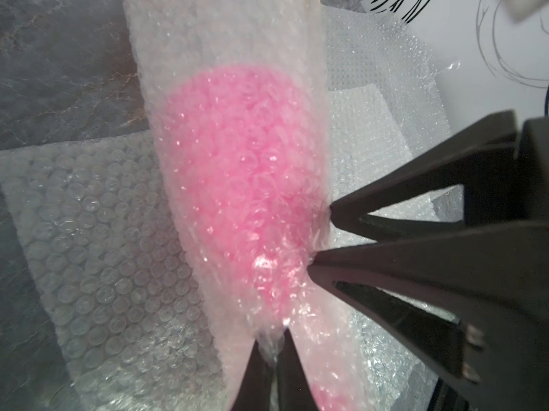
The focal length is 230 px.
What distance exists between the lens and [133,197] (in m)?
0.160

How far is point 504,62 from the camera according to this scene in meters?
0.355

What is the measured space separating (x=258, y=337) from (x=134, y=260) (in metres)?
0.108

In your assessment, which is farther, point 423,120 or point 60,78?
point 423,120

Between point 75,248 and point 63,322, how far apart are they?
40 mm

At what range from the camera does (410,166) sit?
95 mm

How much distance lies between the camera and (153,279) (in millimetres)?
155

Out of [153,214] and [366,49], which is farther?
[366,49]

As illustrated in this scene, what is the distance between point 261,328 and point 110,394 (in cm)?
11.3

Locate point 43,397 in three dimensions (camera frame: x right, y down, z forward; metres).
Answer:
(-0.123, 0.096, 0.120)

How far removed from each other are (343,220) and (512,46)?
1.467 feet

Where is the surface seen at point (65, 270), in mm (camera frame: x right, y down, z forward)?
(-125, 37, 136)

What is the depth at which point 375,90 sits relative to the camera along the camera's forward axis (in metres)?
0.330

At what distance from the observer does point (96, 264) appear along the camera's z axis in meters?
0.143

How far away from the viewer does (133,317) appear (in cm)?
14.5

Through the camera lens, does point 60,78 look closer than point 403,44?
Yes

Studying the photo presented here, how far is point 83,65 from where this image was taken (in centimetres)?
16.9
